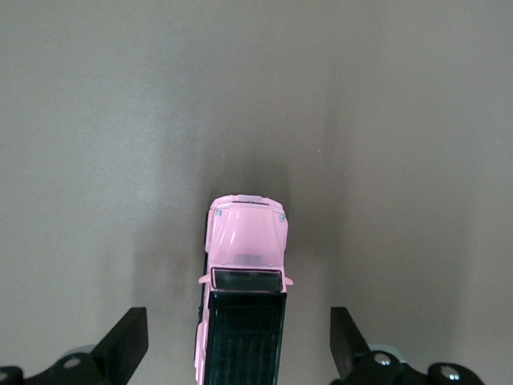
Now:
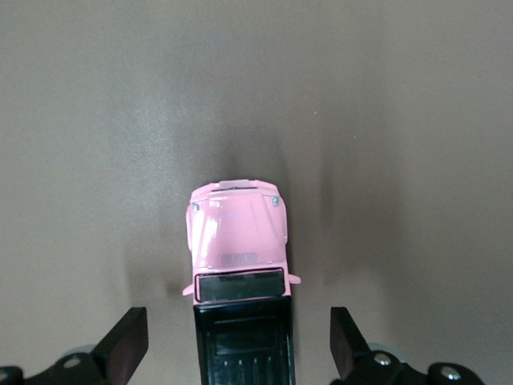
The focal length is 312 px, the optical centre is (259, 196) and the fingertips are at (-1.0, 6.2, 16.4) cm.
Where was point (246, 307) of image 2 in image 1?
[251, 297]
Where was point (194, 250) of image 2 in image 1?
[212, 247]
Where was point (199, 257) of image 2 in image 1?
[216, 254]
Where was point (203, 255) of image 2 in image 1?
[220, 252]
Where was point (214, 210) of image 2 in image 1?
[233, 218]
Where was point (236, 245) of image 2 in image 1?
[246, 247]
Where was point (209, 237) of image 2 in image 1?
[226, 239]
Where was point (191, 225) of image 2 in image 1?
[212, 227]
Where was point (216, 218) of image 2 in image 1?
[234, 224]
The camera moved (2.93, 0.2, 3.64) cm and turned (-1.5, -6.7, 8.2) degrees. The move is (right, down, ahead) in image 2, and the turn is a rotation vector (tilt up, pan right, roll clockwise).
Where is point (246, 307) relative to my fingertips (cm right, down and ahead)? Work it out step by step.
Match in image 1: (251, 297)
Lens distortion: small
Without the rotation = (251, 297) rotated by (1.5, 6.7, -8.2) degrees = (301, 286)
Parallax in x = 301 - 246 = 55 px
Pixels from centre = 301 - 259 = 42 px
Depth = (focal length * move right - pixels from centre * move ahead) / parallax = (312 * 2.93 - 42 * 3.64) / 55 = (914.16 - 152.88) / 55 = 761.28 / 55 = 13.8 cm
Right of the camera = (x - centre x) * depth / focal length = (246 - 259) * 13.8 / 312 = -0.6 cm
Down from the camera = (y - centre y) * depth / focal length = (307 - 196) * 13.8 / 312 = 4.9 cm
From the fingertips = (right, down, depth) - fingertips = (-0.6, 4.9, 13.8) - (-1.0, 6.2, 16.4) = (0.4, -1.3, -2.6) cm
Is that point where the fingertips would close? maybe
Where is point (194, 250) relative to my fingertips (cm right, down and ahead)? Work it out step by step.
Match in image 1: (212, 247)
Lens distortion: small
Without the rotation = (212, 247) rotated by (1.5, 6.7, -8.2) degrees = (256, 242)
Parallax in x = 256 - 194 = 62 px
Pixels from centre = 256 - 259 = -3 px
Depth = (focal length * move right - pixels from centre * move ahead) / parallax = (312 * 2.93 - (-3) * 3.64) / 62 = (914.16 - (-10.92)) / 62 = 925.08 / 62 = 14.9 cm
Right of the camera = (x - centre x) * depth / focal length = (194 - 259) * 14.9 / 312 = -3.1 cm
Down from the camera = (y - centre y) * depth / focal length = (250 - 196) * 14.9 / 312 = 2.6 cm
From the fingertips = (right, down, depth) - fingertips = (-3.1, 2.6, 14.9) - (-1.0, 6.2, 16.4) = (-2.1, -3.6, -1.5) cm
Is that point where the fingertips would close? no
